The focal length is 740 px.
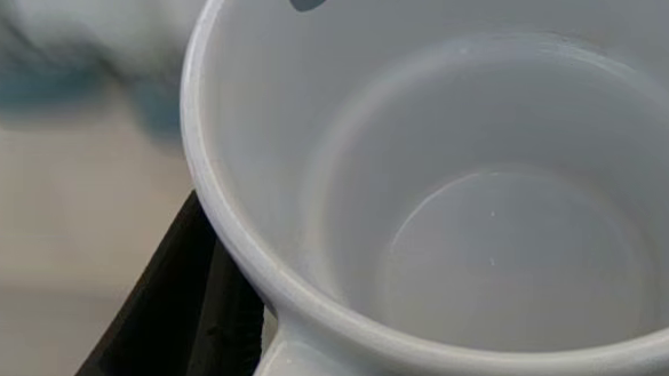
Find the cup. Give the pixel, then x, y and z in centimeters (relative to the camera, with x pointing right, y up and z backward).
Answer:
(528, 166), at (3.7, 0.4, -13.9)

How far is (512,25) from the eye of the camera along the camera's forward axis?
0.126 m

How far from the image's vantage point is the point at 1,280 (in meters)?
0.478

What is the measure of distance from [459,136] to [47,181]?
51.4 centimetres

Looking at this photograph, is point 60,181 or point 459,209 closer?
point 459,209

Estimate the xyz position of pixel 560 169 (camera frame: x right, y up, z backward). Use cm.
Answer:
(4.3, 0.4, -13.7)

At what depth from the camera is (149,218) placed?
0.521 metres

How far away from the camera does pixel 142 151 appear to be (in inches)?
24.60

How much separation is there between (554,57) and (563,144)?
0.017 metres

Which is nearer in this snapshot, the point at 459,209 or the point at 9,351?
the point at 459,209

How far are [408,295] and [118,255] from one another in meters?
0.385

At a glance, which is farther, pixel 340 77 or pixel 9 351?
pixel 9 351

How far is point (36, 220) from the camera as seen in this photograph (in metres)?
0.539

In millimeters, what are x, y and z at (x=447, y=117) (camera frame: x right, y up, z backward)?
(21, 13, -135)

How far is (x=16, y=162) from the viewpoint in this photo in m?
0.624

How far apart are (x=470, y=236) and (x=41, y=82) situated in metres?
0.641

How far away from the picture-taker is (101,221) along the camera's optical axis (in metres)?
0.529

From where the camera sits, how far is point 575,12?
12.1 cm
